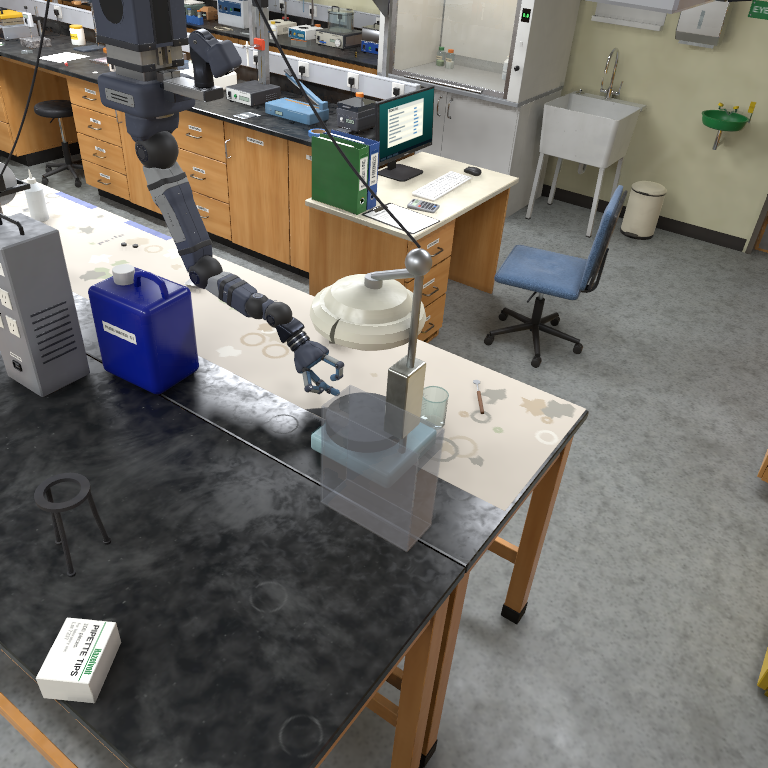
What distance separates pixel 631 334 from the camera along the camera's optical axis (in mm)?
4139

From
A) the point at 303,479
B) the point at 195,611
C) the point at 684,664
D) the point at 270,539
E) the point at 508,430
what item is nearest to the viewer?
the point at 195,611

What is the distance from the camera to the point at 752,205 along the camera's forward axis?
5.047 meters

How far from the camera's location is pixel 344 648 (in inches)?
51.82

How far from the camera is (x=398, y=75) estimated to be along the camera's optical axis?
5.333 meters

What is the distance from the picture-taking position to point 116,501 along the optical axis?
1583mm

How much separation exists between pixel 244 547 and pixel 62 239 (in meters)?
1.716

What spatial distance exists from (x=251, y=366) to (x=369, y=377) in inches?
13.55

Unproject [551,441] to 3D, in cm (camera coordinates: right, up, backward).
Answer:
(43.9, -15.1, -184.8)

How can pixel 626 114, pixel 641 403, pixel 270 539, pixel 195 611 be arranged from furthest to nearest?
pixel 626 114 > pixel 641 403 > pixel 270 539 > pixel 195 611

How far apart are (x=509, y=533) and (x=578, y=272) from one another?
1.574 metres

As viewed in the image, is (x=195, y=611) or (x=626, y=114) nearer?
(x=195, y=611)

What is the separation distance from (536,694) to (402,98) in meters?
2.879

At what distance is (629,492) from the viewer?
3038 mm

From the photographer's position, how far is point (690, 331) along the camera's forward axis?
4210 mm

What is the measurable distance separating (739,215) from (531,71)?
1842mm

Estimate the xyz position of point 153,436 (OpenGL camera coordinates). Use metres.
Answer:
(-0.579, -0.132, -1.770)

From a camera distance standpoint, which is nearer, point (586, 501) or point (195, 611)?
point (195, 611)

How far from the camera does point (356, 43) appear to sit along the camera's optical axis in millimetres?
5923

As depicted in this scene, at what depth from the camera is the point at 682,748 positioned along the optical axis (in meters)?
2.133

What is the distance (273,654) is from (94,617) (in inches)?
13.89

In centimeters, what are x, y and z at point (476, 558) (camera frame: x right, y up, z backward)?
(20.1, -38.0, -153.5)
